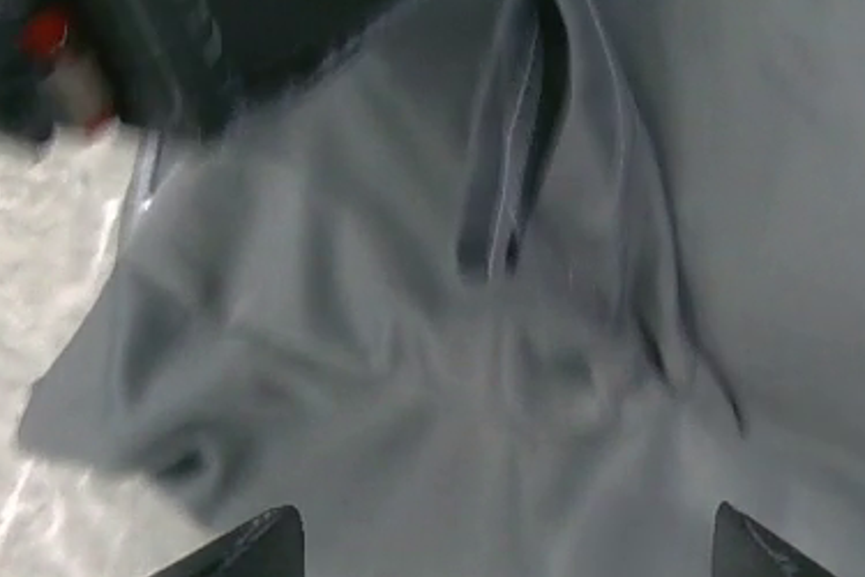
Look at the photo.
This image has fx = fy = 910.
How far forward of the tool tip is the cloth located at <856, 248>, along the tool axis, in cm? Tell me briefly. About 6.8 centimeters.
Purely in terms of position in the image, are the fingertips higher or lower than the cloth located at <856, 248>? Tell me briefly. The fingertips are lower in the image.
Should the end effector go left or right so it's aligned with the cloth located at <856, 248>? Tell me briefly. That's right.
